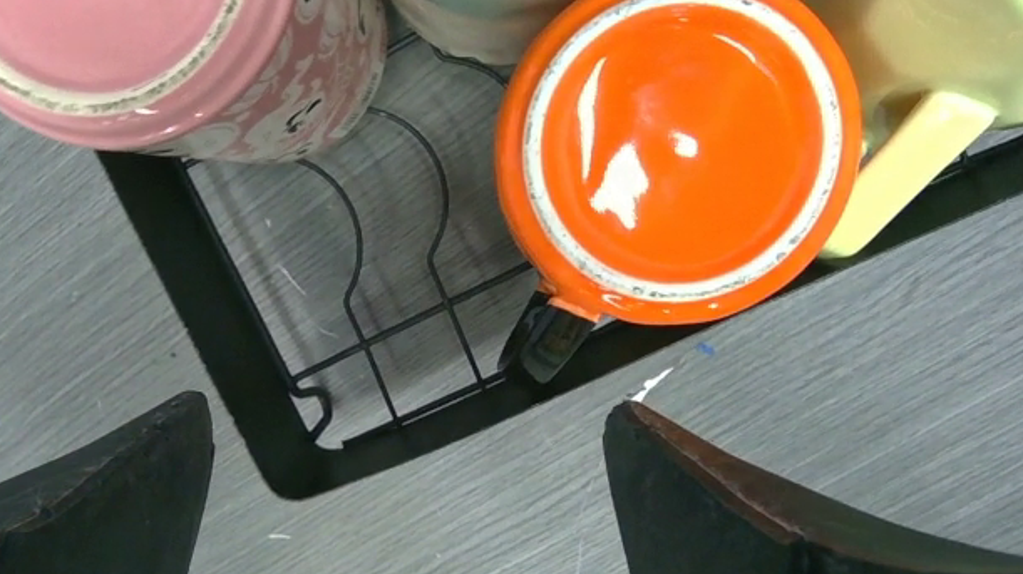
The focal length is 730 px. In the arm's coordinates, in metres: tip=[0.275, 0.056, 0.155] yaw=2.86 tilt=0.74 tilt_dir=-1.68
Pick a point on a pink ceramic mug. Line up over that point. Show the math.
Pink ceramic mug: at (151, 35)
Going straight down, the gripper lands at: (468, 323)
Error right in the picture ~ -0.050 m
Error up in the picture ~ 0.077 m
Picture right, in the arm's axes = (cos(yaw), sin(yaw)) = (cos(2.86), sin(2.86)) = (-0.961, 0.278)
Picture up, in the arm's axes = (-sin(yaw), cos(yaw)) = (-0.278, -0.961)
Move = error right * picture right + error up * picture up = -0.050 * (-0.961, 0.278) + 0.077 * (-0.278, -0.961) = (0.027, -0.088) m
Goal = tip + move = (0.275, 0.056) + (0.027, -0.088) = (0.302, -0.032) m
Length of the move = sqrt(0.027**2 + (-0.088)**2) = 0.092 m
Lined up before the move (within 0.02 m)? 0.092 >= 0.02, so no
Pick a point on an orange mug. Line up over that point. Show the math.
Orange mug: at (678, 144)
Going straight down, the gripper lands at: (468, 323)
Error right in the picture ~ 0.057 m
Error up in the picture ~ 0.057 m
Picture right, in the arm's axes = (cos(yaw), sin(yaw)) = (cos(2.86), sin(2.86)) = (-0.961, 0.278)
Picture up, in the arm's axes = (-sin(yaw), cos(yaw)) = (-0.278, -0.961)
Move = error right * picture right + error up * picture up = 0.057 * (-0.961, 0.278) + 0.057 * (-0.278, -0.961) = (-0.071, -0.039) m
Goal = tip + move = (0.275, 0.056) + (-0.071, -0.039) = (0.204, 0.017) m
Length of the move = sqrt((-0.071)**2 + (-0.039)**2) = 0.081 m
Lined up before the move (within 0.02 m)? 0.081 >= 0.02, so no
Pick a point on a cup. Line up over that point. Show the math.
Cup: at (980, 10)
Going straight down, the gripper lands at: (468, 323)
Error right in the picture ~ 0.108 m
Error up in the picture ~ 0.079 m
Picture right, in the arm's axes = (cos(yaw), sin(yaw)) = (cos(2.86), sin(2.86)) = (-0.961, 0.278)
Picture up, in the arm's axes = (-sin(yaw), cos(yaw)) = (-0.278, -0.961)
Move = error right * picture right + error up * picture up = 0.108 * (-0.961, 0.278) + 0.079 * (-0.278, -0.961) = (-0.126, -0.046) m
Goal = tip + move = (0.275, 0.056) + (-0.126, -0.046) = (0.149, 0.010) m
Length of the move = sqrt((-0.126)**2 + (-0.046)**2) = 0.134 m
Lined up before the move (within 0.02 m)? 0.134 >= 0.02, so no
